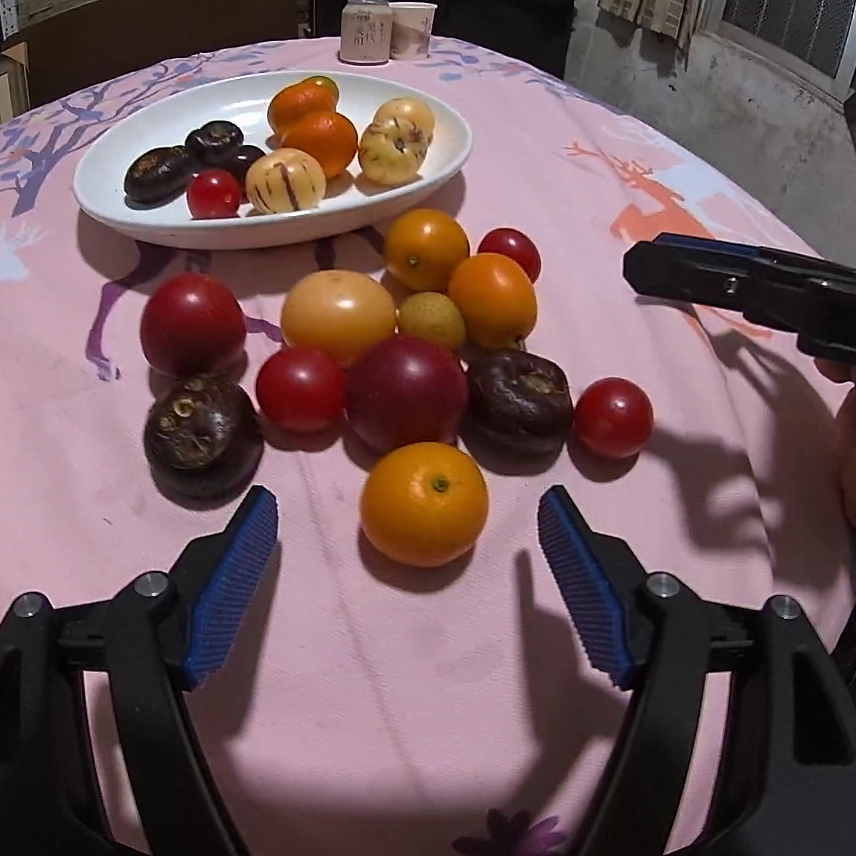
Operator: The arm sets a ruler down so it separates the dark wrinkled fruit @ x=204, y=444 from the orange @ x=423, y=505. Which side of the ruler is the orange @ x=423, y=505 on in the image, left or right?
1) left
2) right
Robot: 2) right
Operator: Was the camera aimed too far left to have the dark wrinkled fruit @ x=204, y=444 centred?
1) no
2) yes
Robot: 1) no
